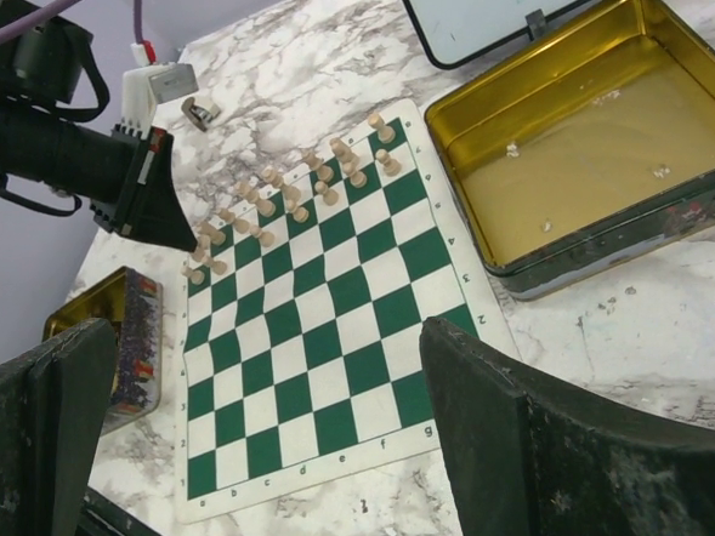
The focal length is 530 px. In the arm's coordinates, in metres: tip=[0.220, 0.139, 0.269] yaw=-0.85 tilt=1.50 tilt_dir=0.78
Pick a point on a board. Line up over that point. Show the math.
Board: at (305, 410)
Where the gripper would land: (532, 486)
Gap right in the picture ≈ -0.165 m
Gap up in the picture ≈ 0.083 m
Picture right, in the arm's axes = (cos(yaw), sin(yaw)) = (cos(-0.85), sin(-0.85)) = (0.660, -0.751)
Picture up, in the arm's axes = (-sin(yaw), cos(yaw)) = (0.751, 0.660)
Move = gap right * picture right + gap up * picture up = -0.165 * (0.660, -0.751) + 0.083 * (0.751, 0.660) = (-0.047, 0.179) m
Target = tip + move = (0.220, 0.139) + (-0.047, 0.179) = (0.173, 0.318) m
Distance to move = sqrt((-0.047)^2 + 0.179^2) = 0.185 m
Already lined up (within 0.02 m)? 0.185 >= 0.02, so no
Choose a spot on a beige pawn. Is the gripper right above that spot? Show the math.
Beige pawn: at (376, 123)
Where the gripper would land: (532, 486)
Gap right in the picture ≈ -0.049 m
Gap up in the picture ≈ 0.326 m
Picture right, in the arm's axes = (cos(yaw), sin(yaw)) = (cos(-0.85), sin(-0.85)) = (0.660, -0.751)
Picture up, in the arm's axes = (-sin(yaw), cos(yaw)) = (0.751, 0.660)
Move = gap right * picture right + gap up * picture up = -0.049 * (0.660, -0.751) + 0.326 * (0.751, 0.660) = (0.212, 0.252) m
Target = tip + move = (0.220, 0.139) + (0.212, 0.252) = (0.432, 0.391) m
Distance to move = sqrt(0.212^2 + 0.252^2) = 0.329 m
Lined up (within 0.02 m)? 0.329 >= 0.02, so no
